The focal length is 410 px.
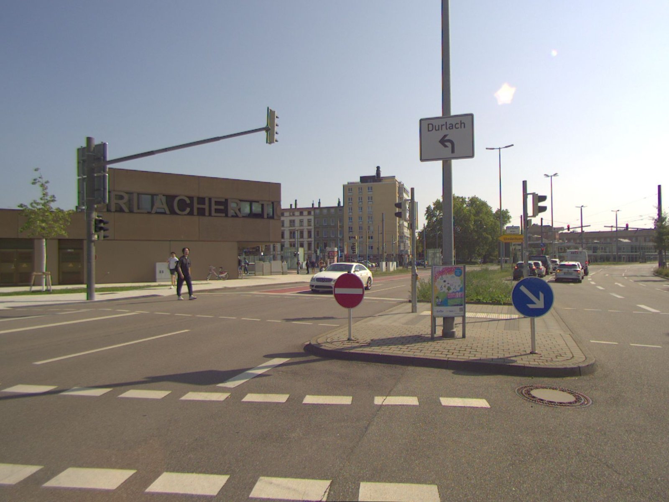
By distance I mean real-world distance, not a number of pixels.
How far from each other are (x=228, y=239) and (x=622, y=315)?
2692 cm

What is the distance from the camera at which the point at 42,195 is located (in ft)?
69.1

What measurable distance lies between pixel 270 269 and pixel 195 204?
43.5 ft

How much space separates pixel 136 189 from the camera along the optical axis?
1158 inches

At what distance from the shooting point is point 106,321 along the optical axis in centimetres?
960

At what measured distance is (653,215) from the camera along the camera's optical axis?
145ft

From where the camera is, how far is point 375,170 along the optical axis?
7.27 m

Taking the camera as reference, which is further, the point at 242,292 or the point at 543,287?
the point at 242,292

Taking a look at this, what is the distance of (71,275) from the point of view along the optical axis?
91.3ft

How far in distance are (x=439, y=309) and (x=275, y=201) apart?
28127 millimetres

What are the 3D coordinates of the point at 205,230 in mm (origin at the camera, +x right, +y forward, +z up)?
(-9597, 31471, 1455)

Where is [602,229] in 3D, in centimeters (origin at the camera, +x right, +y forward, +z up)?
(383, 567, 30)

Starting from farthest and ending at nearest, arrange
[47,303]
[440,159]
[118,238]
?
1. [118,238]
2. [47,303]
3. [440,159]

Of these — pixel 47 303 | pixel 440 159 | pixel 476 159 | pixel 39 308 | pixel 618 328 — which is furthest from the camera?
pixel 47 303

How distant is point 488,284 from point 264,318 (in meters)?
8.78

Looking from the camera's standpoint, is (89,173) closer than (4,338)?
No

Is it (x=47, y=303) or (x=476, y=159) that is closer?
(x=476, y=159)

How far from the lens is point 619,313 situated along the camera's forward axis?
440 inches

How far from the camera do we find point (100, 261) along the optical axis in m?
28.3

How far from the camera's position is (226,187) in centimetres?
3226

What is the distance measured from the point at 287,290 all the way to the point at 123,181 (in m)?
17.1

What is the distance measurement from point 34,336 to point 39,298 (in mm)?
9644

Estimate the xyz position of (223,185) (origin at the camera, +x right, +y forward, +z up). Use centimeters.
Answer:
(-845, 3218, 479)
